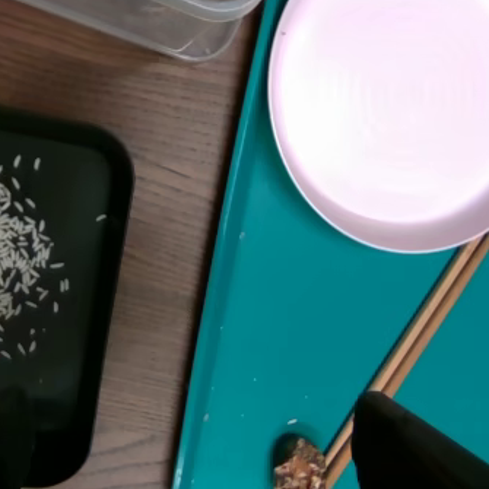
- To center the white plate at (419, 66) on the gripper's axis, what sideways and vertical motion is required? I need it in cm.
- The sideways and vertical offset from the gripper's axis to the white plate at (419, 66) is 13.3 cm to the right and 4.3 cm up.
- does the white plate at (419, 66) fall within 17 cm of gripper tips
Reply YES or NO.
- NO
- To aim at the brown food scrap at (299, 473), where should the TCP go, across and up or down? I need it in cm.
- 6.5 cm to the right and 18.6 cm down should do it.
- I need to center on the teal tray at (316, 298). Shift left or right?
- Right, judging by the image.
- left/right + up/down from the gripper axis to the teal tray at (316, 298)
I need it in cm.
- In the gripper frame, pointing the fingers straight at the teal tray at (316, 298) calls for a shift of 7.5 cm to the right and 8.8 cm down.
